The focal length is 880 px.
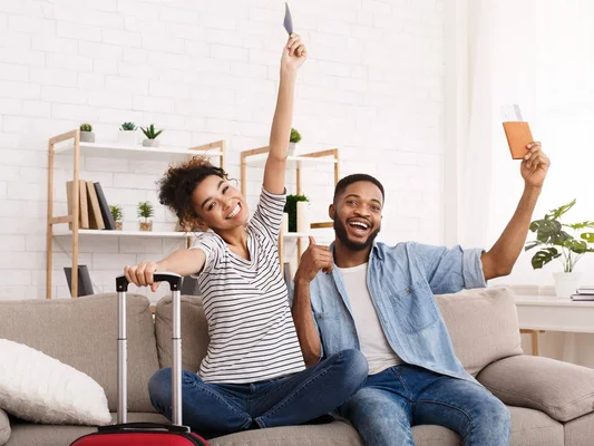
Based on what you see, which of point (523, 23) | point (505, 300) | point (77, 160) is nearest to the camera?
point (505, 300)

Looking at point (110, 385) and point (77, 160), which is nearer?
point (110, 385)

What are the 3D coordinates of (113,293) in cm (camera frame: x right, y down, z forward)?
(-62, 24, 294)

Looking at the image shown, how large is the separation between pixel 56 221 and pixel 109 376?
75.7 inches

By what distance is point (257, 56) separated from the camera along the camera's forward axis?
17.1 feet

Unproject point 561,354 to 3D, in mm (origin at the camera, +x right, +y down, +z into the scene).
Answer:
(1448, 718, 4800)

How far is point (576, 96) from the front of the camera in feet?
16.0

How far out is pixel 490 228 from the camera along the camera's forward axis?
17.5 feet

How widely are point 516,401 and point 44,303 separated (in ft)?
5.23

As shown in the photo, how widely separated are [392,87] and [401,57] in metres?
0.22

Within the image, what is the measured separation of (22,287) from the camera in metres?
4.52

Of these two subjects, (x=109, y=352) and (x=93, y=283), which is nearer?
(x=109, y=352)

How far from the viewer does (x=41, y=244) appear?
4576mm

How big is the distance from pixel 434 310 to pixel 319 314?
385mm

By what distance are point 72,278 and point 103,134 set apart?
2.87 feet

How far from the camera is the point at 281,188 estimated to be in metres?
2.78

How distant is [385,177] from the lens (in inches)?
221

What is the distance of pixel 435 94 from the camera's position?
19.2 ft

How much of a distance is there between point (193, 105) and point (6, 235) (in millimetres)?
1272

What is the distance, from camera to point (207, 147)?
4.73m

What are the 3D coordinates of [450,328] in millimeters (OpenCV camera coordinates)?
(565, 387, 3214)

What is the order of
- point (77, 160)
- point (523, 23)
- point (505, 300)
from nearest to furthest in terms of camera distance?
point (505, 300), point (77, 160), point (523, 23)

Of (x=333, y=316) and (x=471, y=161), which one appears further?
(x=471, y=161)
